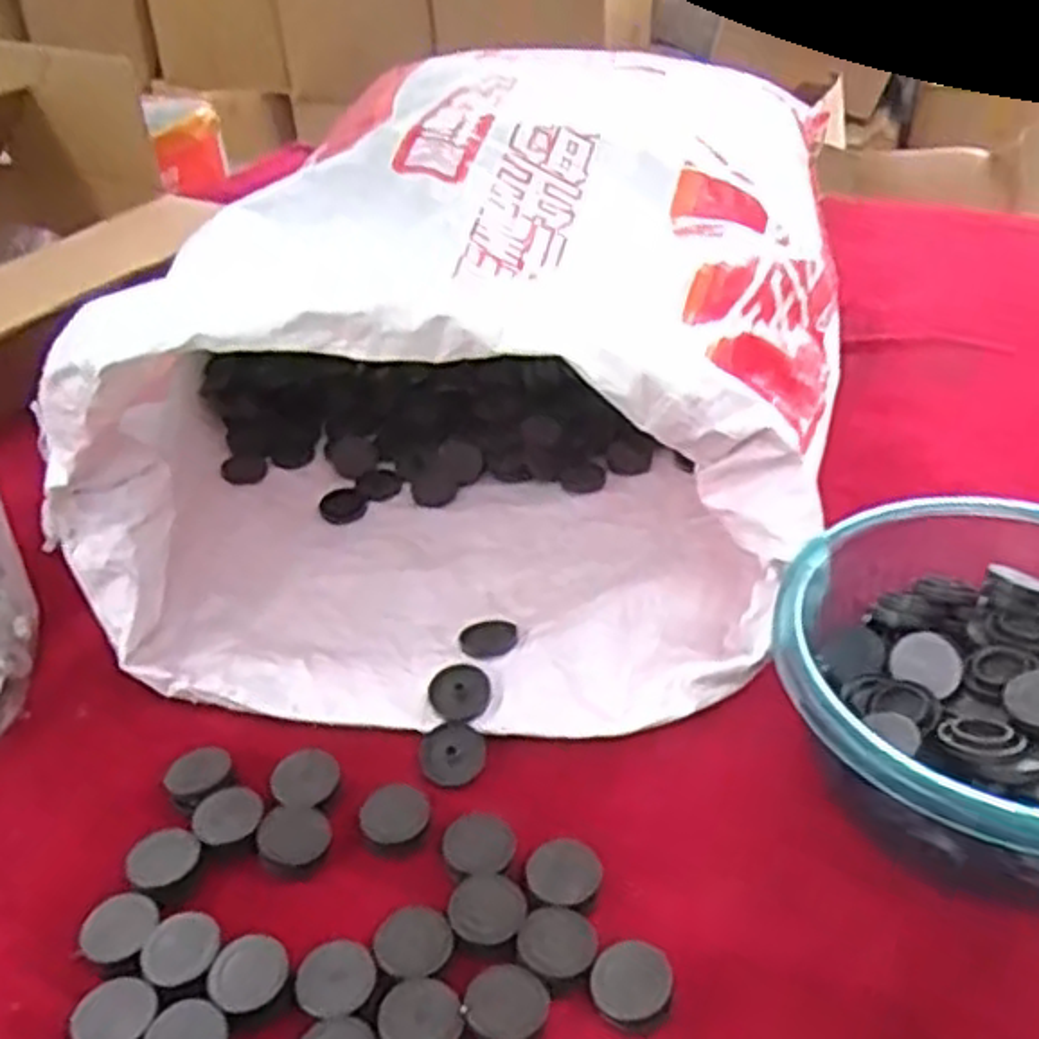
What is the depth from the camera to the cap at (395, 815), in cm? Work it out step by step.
Opposite edges: (358, 815), (431, 815)
True size across the view ≈ 3.4 cm
Size in pixels = 431 - 358 = 73 px
Focal length ≈ 1020 px
Distance = focal length × true size / size in pixels = 1020 × 3.4 / 73 = 47.5 cm
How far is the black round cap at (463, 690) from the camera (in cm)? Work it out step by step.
Opposite edges: (427, 693), (491, 693)
True size across the view ≈ 3.4 cm
Size in pixels = 491 - 427 = 64 px
Distance = focal length × true size / size in pixels = 1020 × 3.4 / 64 = 54.2 cm
